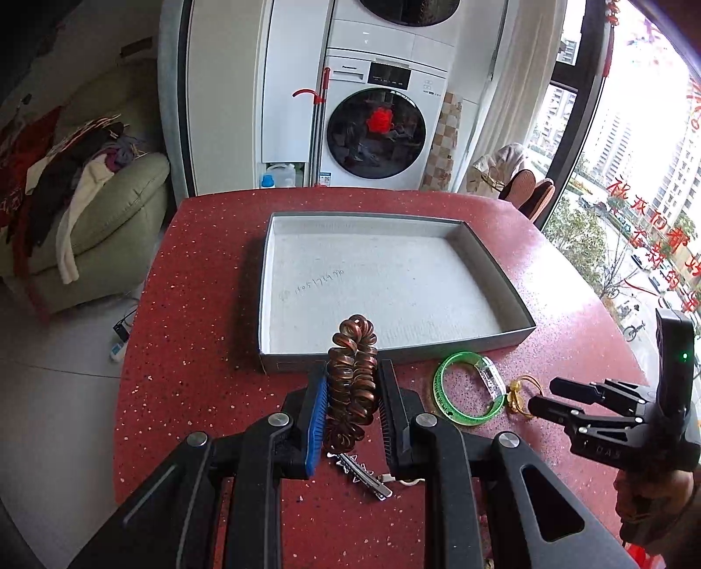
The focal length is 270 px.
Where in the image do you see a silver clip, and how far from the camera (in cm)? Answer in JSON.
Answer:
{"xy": [364, 475], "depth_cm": 17.1}

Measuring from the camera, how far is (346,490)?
0.543 feet

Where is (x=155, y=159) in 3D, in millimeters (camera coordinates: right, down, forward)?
(-738, -523, 707)

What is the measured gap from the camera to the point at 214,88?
2.036 feet

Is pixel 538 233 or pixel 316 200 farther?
pixel 538 233

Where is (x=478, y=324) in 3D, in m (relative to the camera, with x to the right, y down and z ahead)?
(0.146, 0.029, 0.292)

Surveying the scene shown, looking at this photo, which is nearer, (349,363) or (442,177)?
(349,363)

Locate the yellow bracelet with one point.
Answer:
[516,397]

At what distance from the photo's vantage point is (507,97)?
0.862 m

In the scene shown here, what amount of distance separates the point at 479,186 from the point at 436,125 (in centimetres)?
44.2

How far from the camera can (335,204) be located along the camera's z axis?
436 mm

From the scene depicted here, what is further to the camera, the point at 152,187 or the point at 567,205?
the point at 567,205

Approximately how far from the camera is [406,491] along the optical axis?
16.9 cm

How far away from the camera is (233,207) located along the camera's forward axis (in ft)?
1.312

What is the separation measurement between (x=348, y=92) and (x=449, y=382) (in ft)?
4.050

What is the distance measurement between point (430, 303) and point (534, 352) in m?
0.153

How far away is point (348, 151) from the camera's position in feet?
3.859

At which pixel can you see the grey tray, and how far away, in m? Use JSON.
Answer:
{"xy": [504, 280], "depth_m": 0.314}

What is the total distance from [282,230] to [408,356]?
23.3cm

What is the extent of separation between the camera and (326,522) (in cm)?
14.6

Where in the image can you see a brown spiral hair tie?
[352, 381]
